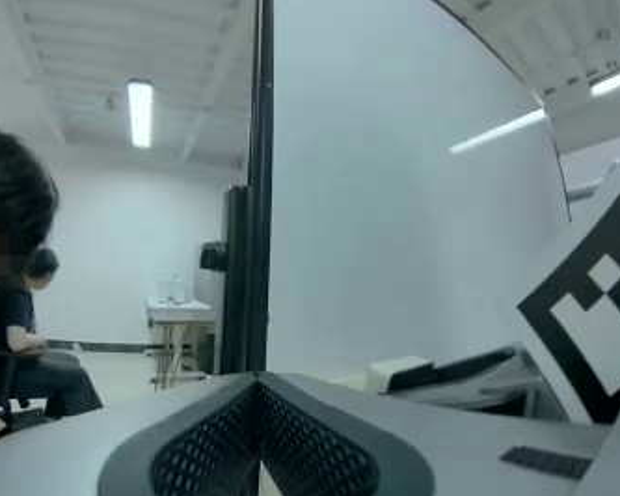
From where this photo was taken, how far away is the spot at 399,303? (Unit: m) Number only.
0.32
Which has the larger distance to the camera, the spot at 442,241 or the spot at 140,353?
spot at 140,353
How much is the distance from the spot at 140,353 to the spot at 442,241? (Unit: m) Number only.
3.61
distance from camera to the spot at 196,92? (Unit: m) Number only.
2.88
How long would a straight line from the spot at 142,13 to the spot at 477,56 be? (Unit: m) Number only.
2.82
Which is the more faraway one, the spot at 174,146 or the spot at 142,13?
spot at 174,146
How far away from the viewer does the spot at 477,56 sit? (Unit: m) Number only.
0.61
